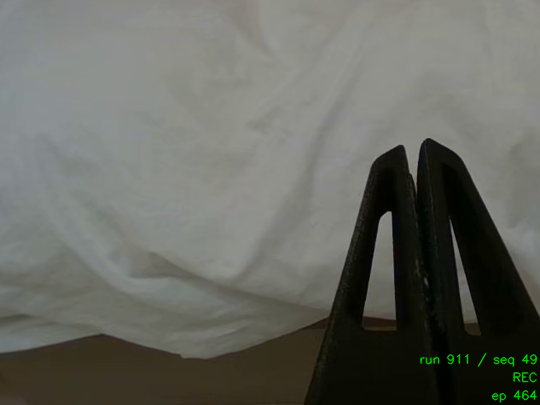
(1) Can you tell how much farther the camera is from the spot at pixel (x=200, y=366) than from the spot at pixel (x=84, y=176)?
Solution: That's about 394 millimeters.
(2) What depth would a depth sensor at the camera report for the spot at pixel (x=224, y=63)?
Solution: Roughly 473 millimeters.
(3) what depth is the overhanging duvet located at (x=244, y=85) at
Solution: It's about 463 millimeters away.
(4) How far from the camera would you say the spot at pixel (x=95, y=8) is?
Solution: Maybe 554 millimeters.
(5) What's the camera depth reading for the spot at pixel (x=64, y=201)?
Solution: Its depth is about 462 millimeters.
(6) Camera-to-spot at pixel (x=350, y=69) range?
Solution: 423 millimeters, roughly.
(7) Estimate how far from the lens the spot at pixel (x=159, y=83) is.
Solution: I'd say 467 millimeters.
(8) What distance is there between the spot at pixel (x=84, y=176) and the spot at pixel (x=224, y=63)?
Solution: I'd say 143 millimeters.
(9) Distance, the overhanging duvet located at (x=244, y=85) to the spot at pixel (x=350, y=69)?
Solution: Just about 91 millimeters.
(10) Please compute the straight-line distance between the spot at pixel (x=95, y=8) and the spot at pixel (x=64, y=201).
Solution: roughly 206 millimeters
